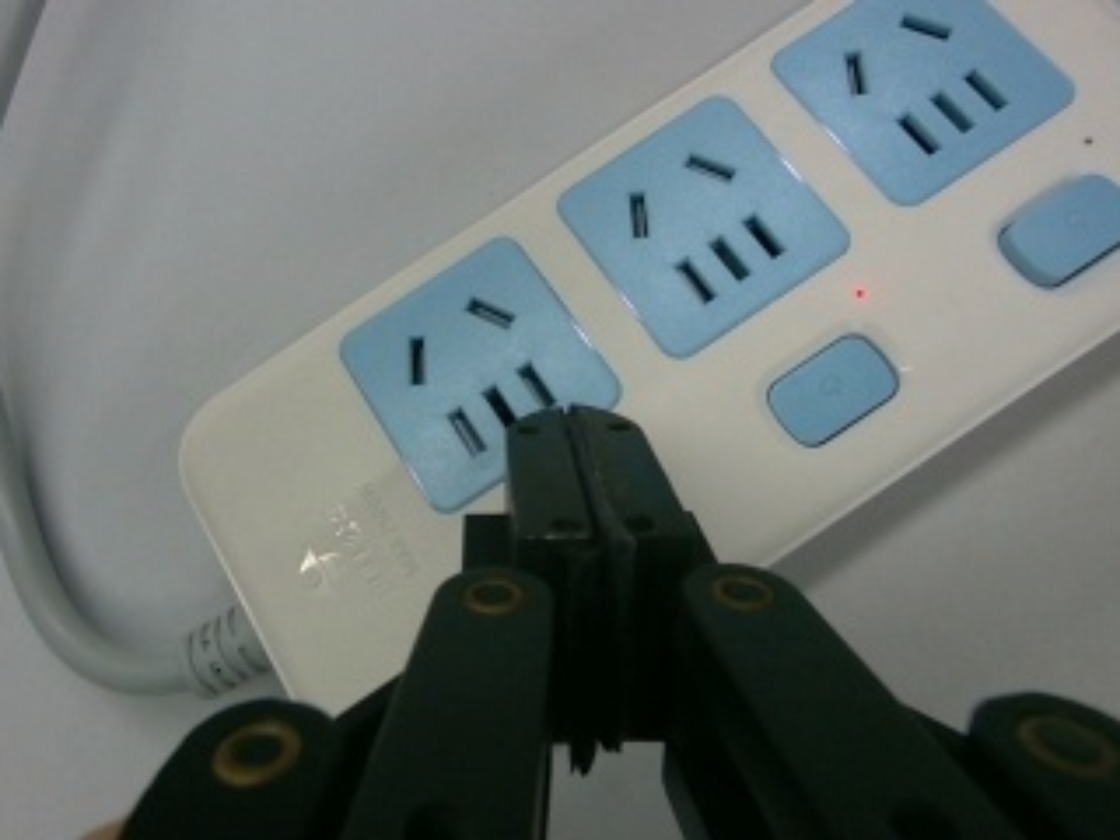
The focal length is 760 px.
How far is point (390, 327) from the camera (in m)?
0.123
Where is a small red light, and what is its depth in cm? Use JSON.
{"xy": [859, 292], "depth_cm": 11.5}
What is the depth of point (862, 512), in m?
0.136
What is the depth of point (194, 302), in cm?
16.4
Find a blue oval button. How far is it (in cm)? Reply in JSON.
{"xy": [831, 372], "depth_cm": 11.3}
